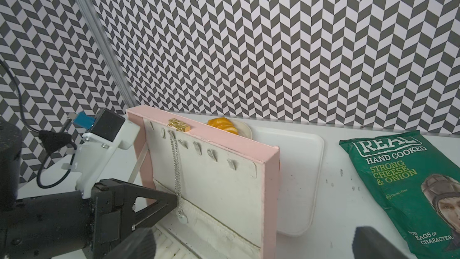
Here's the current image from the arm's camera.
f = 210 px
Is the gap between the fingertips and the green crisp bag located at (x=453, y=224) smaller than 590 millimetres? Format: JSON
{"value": true}

